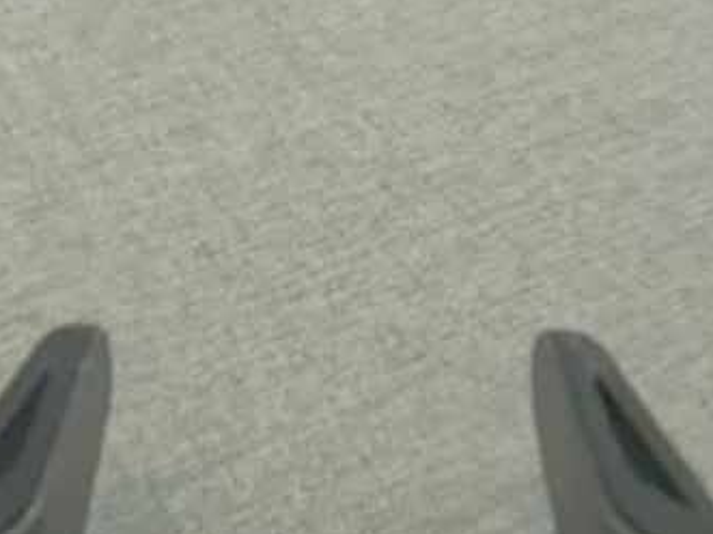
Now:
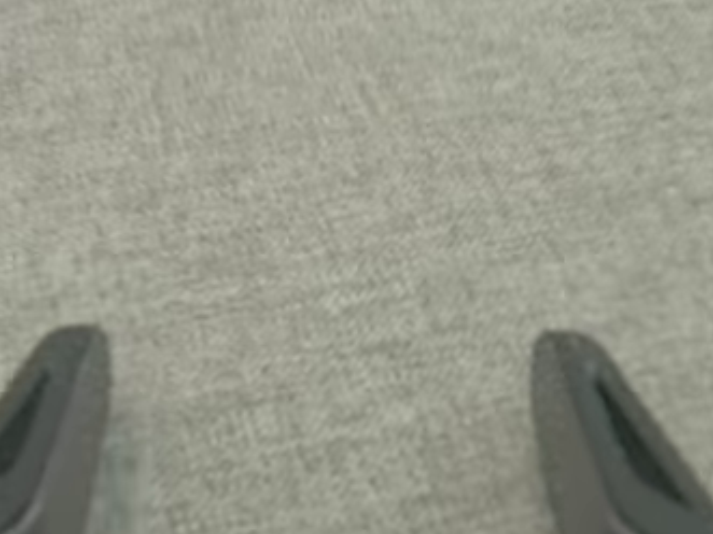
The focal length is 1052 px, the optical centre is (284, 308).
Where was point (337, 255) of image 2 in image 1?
out of view
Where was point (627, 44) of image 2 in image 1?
out of view
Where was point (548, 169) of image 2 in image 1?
out of view
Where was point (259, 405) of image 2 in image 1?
out of view
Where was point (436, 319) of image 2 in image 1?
out of view
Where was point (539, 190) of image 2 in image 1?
out of view
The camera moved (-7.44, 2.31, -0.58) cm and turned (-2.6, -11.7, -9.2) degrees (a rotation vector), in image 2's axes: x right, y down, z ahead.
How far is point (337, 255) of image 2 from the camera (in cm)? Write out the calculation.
Same point in image 1: out of view, so can't triangulate
Depth ~ 12.2 cm
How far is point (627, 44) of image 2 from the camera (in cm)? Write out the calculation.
Same point in image 1: out of view, so can't triangulate
Depth ~ 14.9 cm
